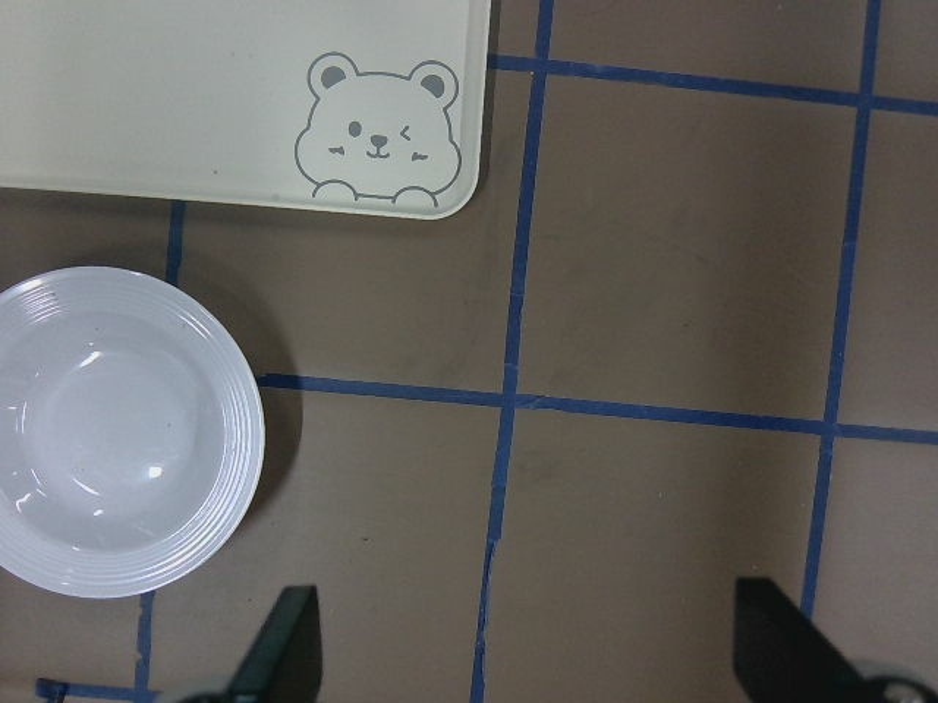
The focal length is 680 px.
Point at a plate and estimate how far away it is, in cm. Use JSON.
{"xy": [119, 431], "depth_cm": 48.0}
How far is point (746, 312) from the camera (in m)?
0.495
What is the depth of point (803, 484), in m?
0.503
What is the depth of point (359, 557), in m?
0.496
